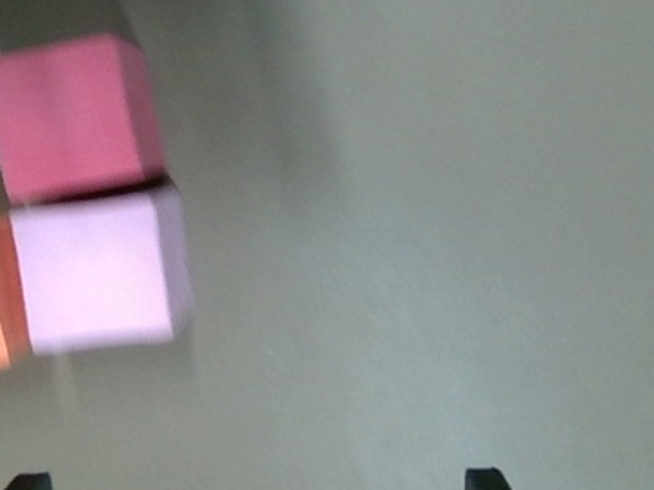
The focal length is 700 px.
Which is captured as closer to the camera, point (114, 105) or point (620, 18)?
point (114, 105)

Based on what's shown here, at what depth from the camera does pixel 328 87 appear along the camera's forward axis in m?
0.350

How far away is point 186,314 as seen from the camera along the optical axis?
0.360 meters

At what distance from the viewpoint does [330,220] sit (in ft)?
1.179

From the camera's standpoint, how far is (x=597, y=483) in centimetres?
38.5

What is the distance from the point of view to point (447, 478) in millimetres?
381

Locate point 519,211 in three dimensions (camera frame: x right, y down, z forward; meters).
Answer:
(0.099, -0.017, 0.363)

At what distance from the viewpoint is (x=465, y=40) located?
349mm

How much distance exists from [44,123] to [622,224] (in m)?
0.287

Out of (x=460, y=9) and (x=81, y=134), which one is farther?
(x=460, y=9)

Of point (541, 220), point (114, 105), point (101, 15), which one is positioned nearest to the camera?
point (114, 105)

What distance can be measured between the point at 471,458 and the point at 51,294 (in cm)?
23.2

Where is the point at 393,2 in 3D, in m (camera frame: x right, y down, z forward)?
(0.033, -0.121, 0.345)

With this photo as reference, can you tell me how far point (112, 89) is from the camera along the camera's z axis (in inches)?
11.58

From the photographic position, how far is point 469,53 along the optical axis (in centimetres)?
35.0

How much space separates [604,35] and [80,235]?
0.894 feet

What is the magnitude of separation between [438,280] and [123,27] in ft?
0.672

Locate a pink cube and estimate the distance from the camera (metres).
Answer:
(96, 272), 0.302 metres
